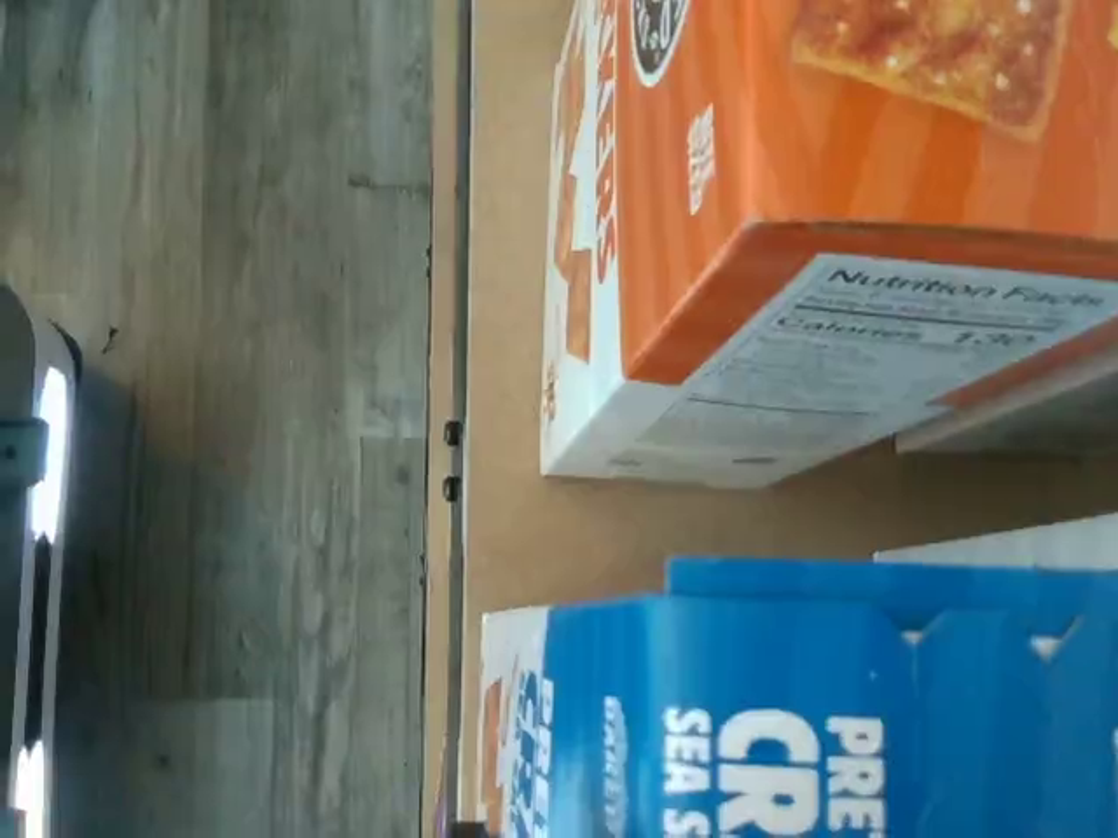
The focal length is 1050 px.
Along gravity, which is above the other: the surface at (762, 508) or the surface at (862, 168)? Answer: The surface at (862, 168).
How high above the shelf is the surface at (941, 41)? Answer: 20.9 cm.
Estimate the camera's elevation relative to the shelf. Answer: 32.4 cm.
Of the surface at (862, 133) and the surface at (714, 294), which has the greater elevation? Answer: The surface at (862, 133).
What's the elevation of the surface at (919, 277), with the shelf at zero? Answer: 19.5 cm.
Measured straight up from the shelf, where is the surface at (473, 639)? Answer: 0.0 cm.
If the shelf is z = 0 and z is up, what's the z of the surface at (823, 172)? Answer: 20.9 cm.
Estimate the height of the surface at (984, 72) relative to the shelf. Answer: 20.9 cm.
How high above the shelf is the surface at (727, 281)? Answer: 18.7 cm.
